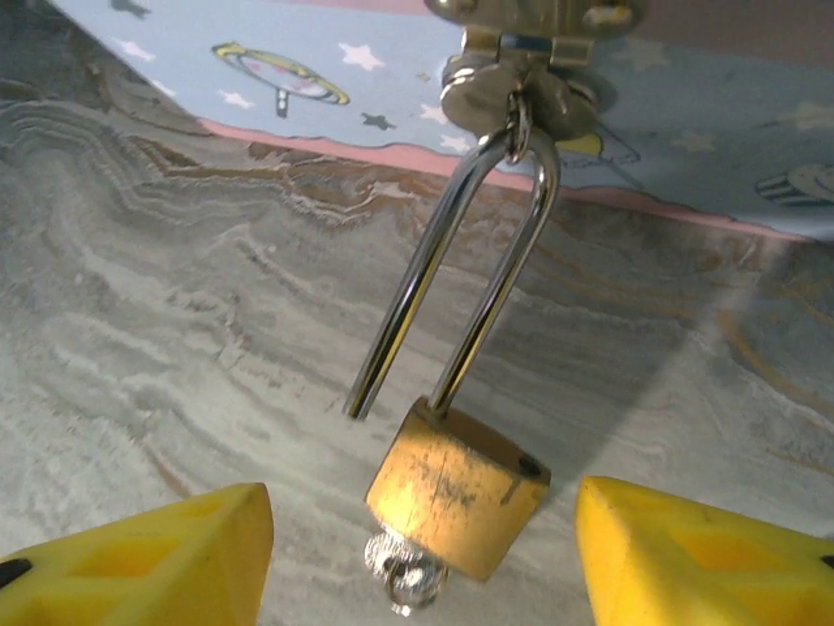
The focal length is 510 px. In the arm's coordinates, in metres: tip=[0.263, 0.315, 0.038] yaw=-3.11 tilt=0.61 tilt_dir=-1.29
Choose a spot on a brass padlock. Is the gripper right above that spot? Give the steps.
Brass padlock: pixel (455, 491)
Spot straight below the gripper: (427, 502)
Error right in the picture ≈ 0.006 m
Error up in the picture ≈ 0.003 m
Picture right, in the arm's axes = (cos(yaw), sin(yaw)) = (cos(-3.11), sin(-3.11)) = (-1.000, -0.032)
Picture up, in the arm's axes = (-sin(yaw), cos(yaw)) = (0.032, -1.000)
Move = error right × picture right + error up × picture up = 0.006 × (-1.000, -0.032) + 0.003 × (0.032, -1.000) = (-0.006, -0.003) m
Target = tip + move = (0.263, 0.315) + (-0.006, -0.003) = (0.257, 0.312) m
Distance to move = √((-0.006)² + (-0.003)²) = 0.007 m
Lined up (within 0.02 m)? 0.007 < 0.02, so yes
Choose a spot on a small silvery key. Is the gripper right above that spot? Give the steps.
Small silvery key: pixel (407, 577)
Spot straight below the gripper: (427, 502)
Error right in the picture ≈ -0.008 m
Error up in the picture ≈ -0.021 m
Picture right, in the arm's axes = (cos(yaw), sin(yaw)) = (cos(-3.11), sin(-3.11)) = (-1.000, -0.032)
Picture up, in the arm's axes = (-sin(yaw), cos(yaw)) = (0.032, -1.000)
Move = error right × picture right + error up × picture up = -0.008 × (-1.000, -0.032) + (-0.021) × (0.032, -1.000) = (0.007, 0.021) m
Target = tip + move = (0.263, 0.315) + (0.007, 0.021) = (0.270, 0.336) m
Distance to move = √(0.007² + 0.021²) = 0.022 m
Lined up (within 0.02 m)? 0.022 ≥ 0.02, so no
